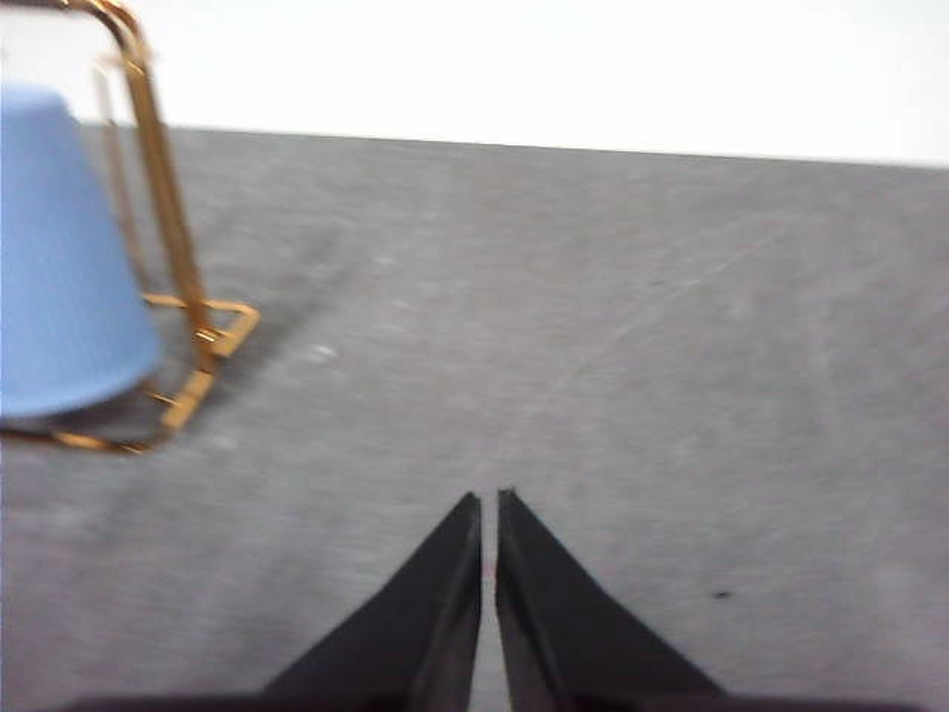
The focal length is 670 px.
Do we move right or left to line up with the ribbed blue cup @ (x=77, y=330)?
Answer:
Left.
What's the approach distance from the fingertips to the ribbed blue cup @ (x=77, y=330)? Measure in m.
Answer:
Around 0.136 m forward.
